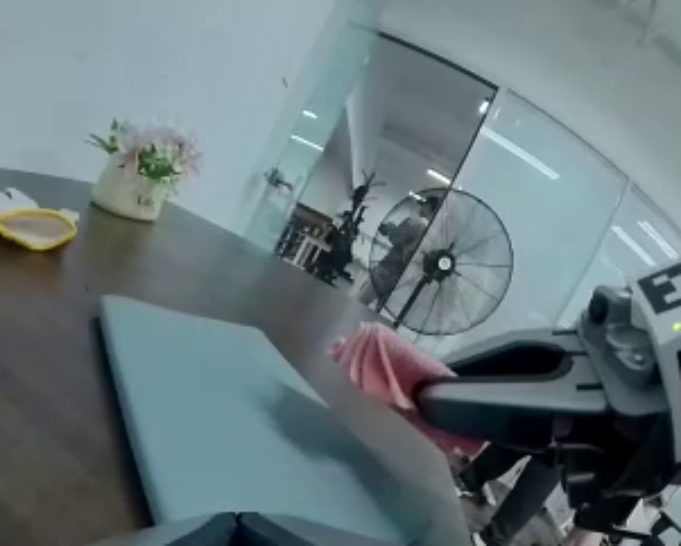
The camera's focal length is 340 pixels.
The camera depth at the point at (460, 205) is 2.1 m.
From the lens, the point at (175, 288) is about 0.3 m away.
The point at (480, 229) appears at a camera distance of 2.1 m.
Of the point at (37, 159) and the point at (238, 195), nearest the camera position is the point at (37, 159).
